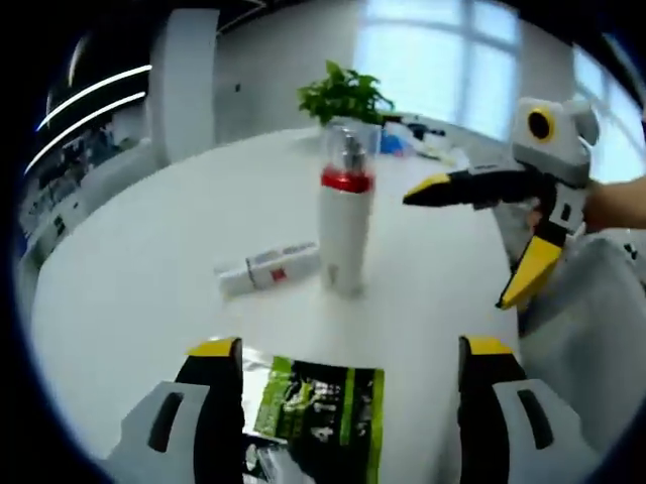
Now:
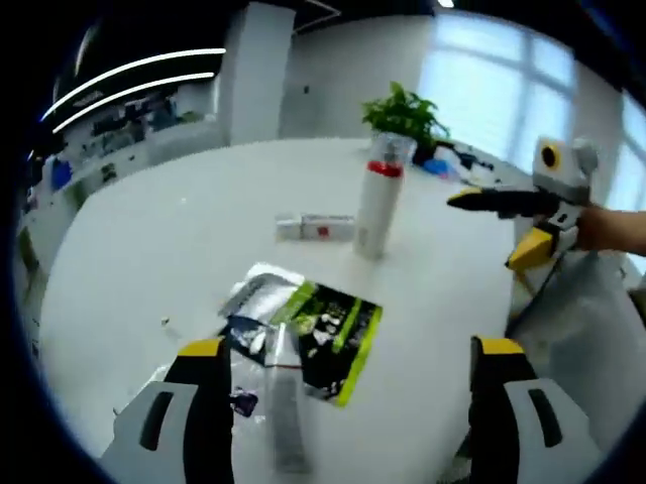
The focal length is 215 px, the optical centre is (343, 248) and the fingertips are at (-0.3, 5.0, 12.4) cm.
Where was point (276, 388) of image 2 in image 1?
out of view
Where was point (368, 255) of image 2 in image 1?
[343, 292]
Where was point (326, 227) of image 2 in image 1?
[281, 268]
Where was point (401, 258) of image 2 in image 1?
[381, 285]
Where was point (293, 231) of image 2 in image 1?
[241, 283]
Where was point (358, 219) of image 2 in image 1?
[323, 249]
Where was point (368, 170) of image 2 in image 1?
[327, 185]
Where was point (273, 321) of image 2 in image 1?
[257, 428]
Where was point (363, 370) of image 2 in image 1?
[381, 461]
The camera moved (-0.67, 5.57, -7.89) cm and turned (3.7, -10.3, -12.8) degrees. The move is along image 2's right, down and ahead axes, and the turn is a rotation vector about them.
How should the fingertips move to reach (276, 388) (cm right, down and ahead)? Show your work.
Same point in image 1: out of view, so can't triangulate
Depth: about 11.7 cm
Right of the camera: about -4.5 cm
Down from the camera: about 9.5 cm
Offset = (right, down, depth) - fingertips = (-4.5, 9.5, 11.7) - (-0.3, 5.0, 12.4) = (-4.2, 4.5, -0.7) cm
Is that point where the fingertips would close? no
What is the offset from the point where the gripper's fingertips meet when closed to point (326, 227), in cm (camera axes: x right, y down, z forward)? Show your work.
Same point in image 1: (281, 268)
Lens distortion: small
Corrected for the turn = (281, 268) rotated by (-3.7, 10.3, 12.8) degrees = (316, 271)
Shift in y = 271 - 227 = 44 px
Pixels from centre = 271 - 248 = 23 px
Depth = (focal length * move down - pixels from centre * move ahead) / shift = (215 * 5.57 - 23 * (-7.89)) / 44 = (1197.55 - (-181.47)) / 44 = 1379.02 / 44 = 31.3 cm
Right of the camera = (x - centre x) * depth / focal length = (326 - 343) * 31.3 / 215 = -2.5 cm
Down from the camera = (y - centre y) * depth / focal length = (227 - 248) * 31.3 / 215 = -3.1 cm
Offset = (right, down, depth) - fingertips = (-2.5, -3.1, 31.3) - (-0.3, 5.0, 12.4) = (-2.2, -8.1, 18.9) cm
Is that point where the fingertips would close? no
